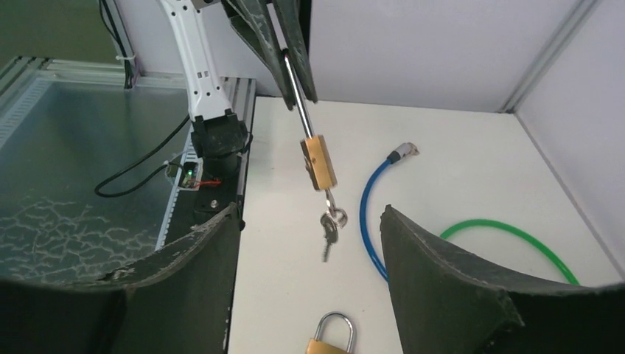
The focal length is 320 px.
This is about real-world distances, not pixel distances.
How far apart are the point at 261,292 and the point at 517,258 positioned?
0.470m

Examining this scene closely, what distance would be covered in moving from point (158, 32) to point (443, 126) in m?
0.712

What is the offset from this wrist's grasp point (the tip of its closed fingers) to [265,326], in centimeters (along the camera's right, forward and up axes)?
(-7.1, 31.3, -20.1)

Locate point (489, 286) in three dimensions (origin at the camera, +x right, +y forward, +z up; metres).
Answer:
(0.034, 0.062, -0.021)

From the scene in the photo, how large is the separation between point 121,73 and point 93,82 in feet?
0.212

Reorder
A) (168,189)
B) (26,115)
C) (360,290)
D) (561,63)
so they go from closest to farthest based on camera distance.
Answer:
(360,290)
(168,189)
(26,115)
(561,63)

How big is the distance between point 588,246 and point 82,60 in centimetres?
122.5

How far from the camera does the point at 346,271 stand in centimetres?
53.0

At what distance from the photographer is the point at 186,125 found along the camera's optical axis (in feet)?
2.290

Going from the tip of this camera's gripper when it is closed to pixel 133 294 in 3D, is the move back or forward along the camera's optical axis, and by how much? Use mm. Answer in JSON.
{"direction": "back", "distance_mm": 92}

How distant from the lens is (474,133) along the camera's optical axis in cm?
80.3

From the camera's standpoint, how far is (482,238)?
23.76 inches

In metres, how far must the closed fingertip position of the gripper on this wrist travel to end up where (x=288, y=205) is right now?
0.454

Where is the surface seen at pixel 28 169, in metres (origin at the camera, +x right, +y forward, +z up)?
(-0.528, 0.579, 0.015)

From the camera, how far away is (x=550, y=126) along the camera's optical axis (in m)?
0.785

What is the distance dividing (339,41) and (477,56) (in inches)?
13.97

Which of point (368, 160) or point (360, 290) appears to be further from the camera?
point (368, 160)

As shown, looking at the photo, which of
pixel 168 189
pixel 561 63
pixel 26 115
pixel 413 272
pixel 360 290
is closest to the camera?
pixel 413 272

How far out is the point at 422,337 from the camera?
3.58 inches

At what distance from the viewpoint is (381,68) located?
81.7 cm

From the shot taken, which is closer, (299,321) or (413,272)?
(413,272)

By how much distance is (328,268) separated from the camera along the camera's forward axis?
0.531 m

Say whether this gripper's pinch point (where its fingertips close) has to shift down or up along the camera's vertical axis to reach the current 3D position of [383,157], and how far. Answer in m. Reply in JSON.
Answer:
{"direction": "up", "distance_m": 0.061}

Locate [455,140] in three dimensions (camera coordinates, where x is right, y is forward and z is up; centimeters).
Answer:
(34.4, 77.5, 9.0)

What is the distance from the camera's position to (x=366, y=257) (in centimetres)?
55.1

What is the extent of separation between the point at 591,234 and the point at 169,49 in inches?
39.60

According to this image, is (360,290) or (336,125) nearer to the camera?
(360,290)
